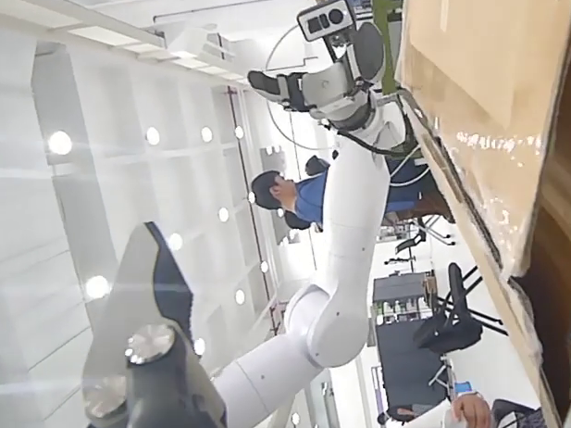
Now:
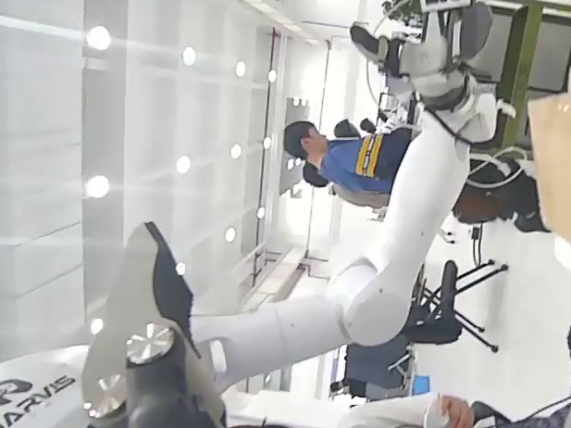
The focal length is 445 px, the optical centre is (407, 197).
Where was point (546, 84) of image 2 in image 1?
hidden
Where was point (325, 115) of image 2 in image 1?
[300, 155]
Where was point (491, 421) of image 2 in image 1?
[512, 417]
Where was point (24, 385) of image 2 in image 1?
out of view
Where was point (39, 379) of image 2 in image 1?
out of view
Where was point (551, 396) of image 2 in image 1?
out of view
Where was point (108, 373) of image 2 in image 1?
on the gripper
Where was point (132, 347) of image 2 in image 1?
on the gripper
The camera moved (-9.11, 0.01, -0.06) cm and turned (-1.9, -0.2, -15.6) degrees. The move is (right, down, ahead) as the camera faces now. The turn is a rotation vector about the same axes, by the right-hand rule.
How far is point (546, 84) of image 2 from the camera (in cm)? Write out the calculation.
In image 1: hidden, so can't triangulate
Depth by eye ≈ 203.8 cm
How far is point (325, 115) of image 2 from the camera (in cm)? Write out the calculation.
In image 1: (300, 155)
Lens distortion: small
With the camera's turn undone = (300, 155) rotated by (1.9, 0.2, 15.6) degrees = (318, 113)
Shift in x = 318 - 325 = -7 px, too small to triangulate
Depth by eye ≈ 667.8 cm
